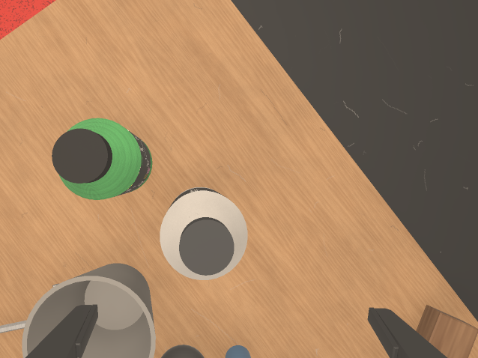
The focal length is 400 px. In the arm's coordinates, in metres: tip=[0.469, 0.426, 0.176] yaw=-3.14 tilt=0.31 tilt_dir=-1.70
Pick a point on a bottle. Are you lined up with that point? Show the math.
Bottle: at (203, 234)
Where the gripper would land: (211, 242)
Offset right in the image ≈ -0.005 m
Offset up in the image ≈ 0.005 m
Image right, in the arm's axes = (cos(yaw), sin(yaw)) = (cos(-3.14), sin(-3.14)) = (-1.000, -0.002)
Image up, in the arm's axes = (-sin(yaw), cos(yaw)) = (0.002, -1.000)
Move = offset right * image right + offset up * image up = -0.005 * (-1.000, -0.002) + 0.005 * (0.002, -1.000) = (0.005, -0.005) m
Target = tip + move = (0.469, 0.426) + (0.005, -0.005) = (0.474, 0.421) m
Length of the move = sqrt(0.005^2 + (-0.005)^2) = 0.007 m
Lined up (within 0.02 m)? 0.007 < 0.02, so yes
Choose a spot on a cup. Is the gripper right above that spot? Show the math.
Cup: at (115, 312)
Where the gripper would land: (211, 242)
Offset right in the image ≈ -0.074 m
Offset up in the image ≈ -0.082 m
Image right, in the arm's axes = (cos(yaw), sin(yaw)) = (cos(-3.14), sin(-3.14)) = (-1.000, -0.002)
Image up, in the arm's axes = (-sin(yaw), cos(yaw)) = (0.002, -1.000)
Move = offset right * image right + offset up * image up = -0.074 * (-1.000, -0.002) + (-0.082) * (0.002, -1.000) = (0.074, 0.082) m
Target = tip + move = (0.469, 0.426) + (0.074, 0.082) = (0.543, 0.508) m
Length of the move = sqrt(0.074^2 + 0.082^2) = 0.110 m
Lined up (within 0.02 m)? 0.110 >= 0.02, so no
